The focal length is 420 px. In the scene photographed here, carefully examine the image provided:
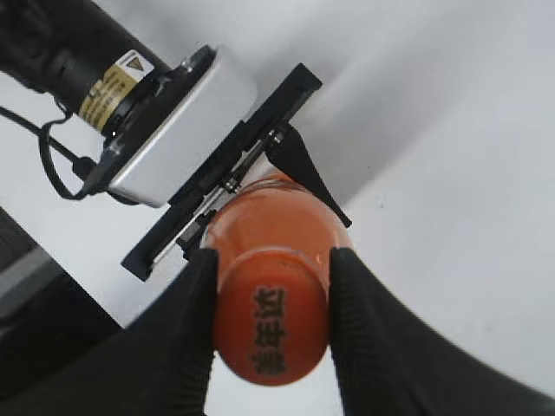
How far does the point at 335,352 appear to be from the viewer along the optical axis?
0.11 meters

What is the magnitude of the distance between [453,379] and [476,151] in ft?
1.00

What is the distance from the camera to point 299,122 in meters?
0.34

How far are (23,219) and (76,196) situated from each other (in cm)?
10.9

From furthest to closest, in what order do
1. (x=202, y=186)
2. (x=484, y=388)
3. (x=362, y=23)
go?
1. (x=362, y=23)
2. (x=202, y=186)
3. (x=484, y=388)

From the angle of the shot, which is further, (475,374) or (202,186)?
(202,186)

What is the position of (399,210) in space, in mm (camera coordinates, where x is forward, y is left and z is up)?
(340, -96, -14)

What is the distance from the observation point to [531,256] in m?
0.34

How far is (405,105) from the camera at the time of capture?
1.090ft

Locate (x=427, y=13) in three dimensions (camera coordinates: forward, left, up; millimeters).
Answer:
(325, -112, 136)

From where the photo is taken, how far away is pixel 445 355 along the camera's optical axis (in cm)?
7.0

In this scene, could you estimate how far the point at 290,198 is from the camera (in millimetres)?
159

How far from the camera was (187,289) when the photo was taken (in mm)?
94

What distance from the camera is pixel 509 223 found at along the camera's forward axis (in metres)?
0.34

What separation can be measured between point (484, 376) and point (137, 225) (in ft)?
1.05

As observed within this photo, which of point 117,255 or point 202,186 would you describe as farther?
point 117,255

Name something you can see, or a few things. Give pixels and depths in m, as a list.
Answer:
- orange cap [270, 322]: 0.104 m

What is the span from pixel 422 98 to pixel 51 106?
292mm
